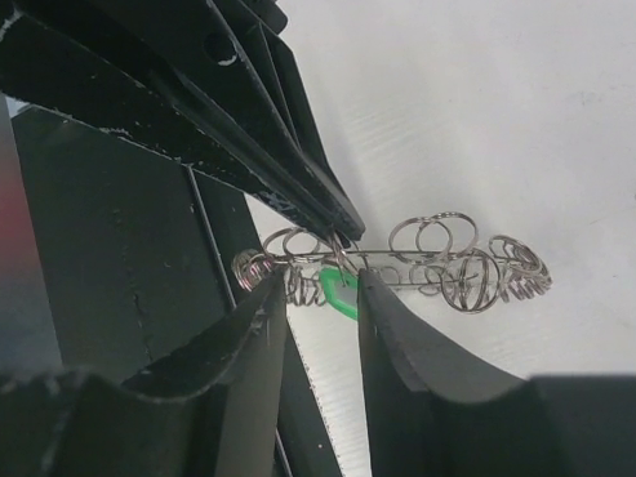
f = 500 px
The depth of the spot at (258, 105) is 14.2 centimeters.
The camera is separated from the spot at (413, 52) by 33.8 centimeters.
From the camera's viewpoint, the closer of the spot at (440, 364) and the spot at (530, 230) is the spot at (440, 364).
The distance between the lens and the spot at (45, 286) is 37.8 centimeters.
The spot at (208, 191) is at a depth of 36.3 centimeters.
The spot at (239, 111) lies at roughly 14.2 centimeters from the camera.
The straight-line distance between the spot at (239, 111) and the spot at (45, 286) is 30.6 centimeters.
